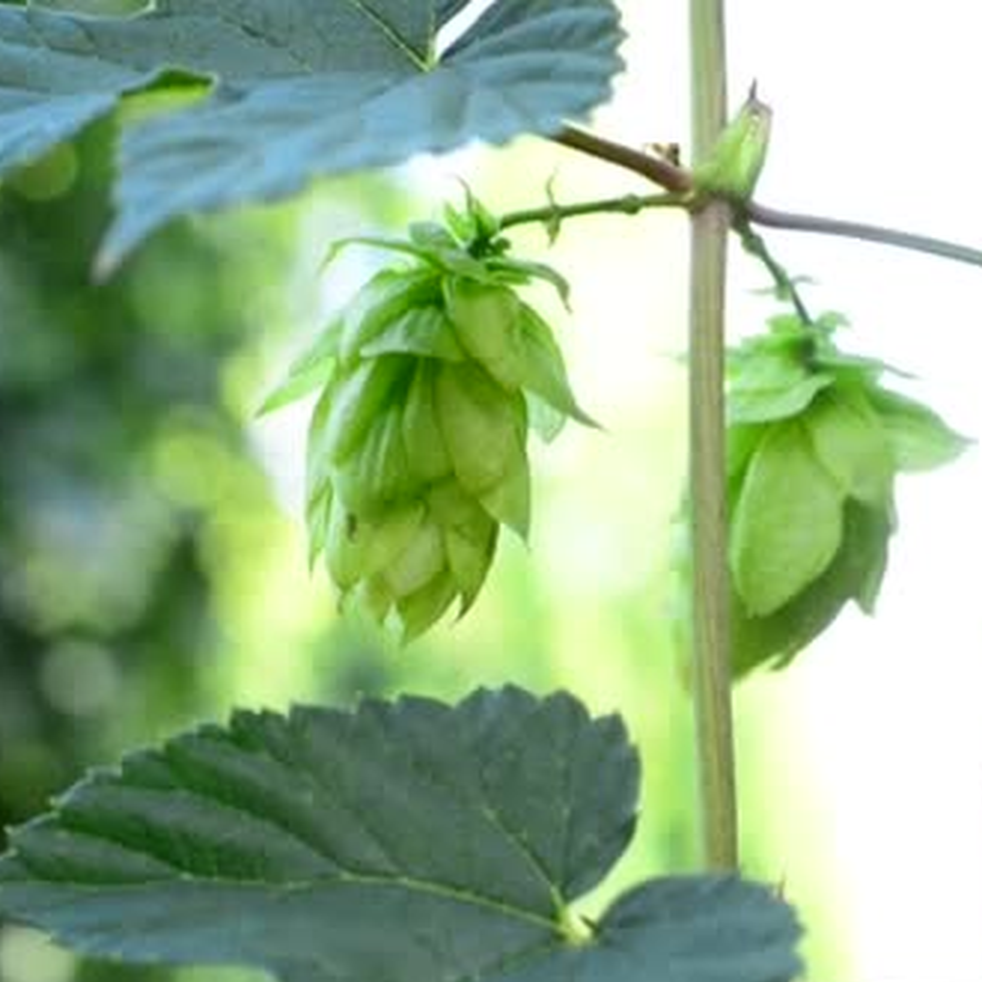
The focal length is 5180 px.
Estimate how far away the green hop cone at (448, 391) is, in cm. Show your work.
Edges: (558, 273), (338, 598)
True size ≈ 3.8 cm
Size in the image = √((558 - 338)² + (598 - 273)²) = 392 px
Distance from the camera = focal length · true size / size in the image = 5180 · 3.8 / 392 = 50.2 cm
